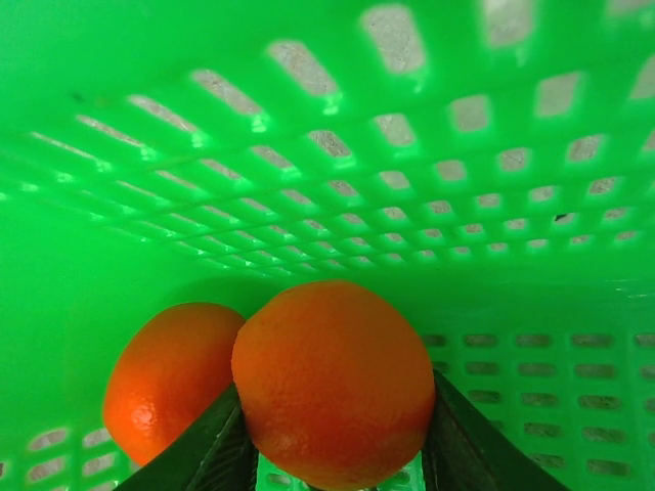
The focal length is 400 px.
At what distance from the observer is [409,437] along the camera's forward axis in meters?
0.078

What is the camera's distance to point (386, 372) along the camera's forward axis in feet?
0.258

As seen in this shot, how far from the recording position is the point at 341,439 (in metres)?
0.074

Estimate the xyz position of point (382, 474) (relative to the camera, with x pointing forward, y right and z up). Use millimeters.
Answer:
(78, 10, -45)

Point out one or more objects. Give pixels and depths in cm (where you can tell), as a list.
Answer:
- orange (333,384): 7.6 cm
- basket (409,153)

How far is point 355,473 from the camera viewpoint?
7.6 centimetres

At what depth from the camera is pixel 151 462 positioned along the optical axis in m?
0.057

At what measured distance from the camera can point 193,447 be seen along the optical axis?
0.198ft

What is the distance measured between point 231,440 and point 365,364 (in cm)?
2.8

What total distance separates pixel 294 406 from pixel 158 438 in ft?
0.154

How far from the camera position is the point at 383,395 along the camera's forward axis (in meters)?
0.077

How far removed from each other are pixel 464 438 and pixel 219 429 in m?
0.040

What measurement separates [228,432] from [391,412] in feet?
0.099

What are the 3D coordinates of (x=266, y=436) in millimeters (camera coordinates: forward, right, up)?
(78, -13, -37)

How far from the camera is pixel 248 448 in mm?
70
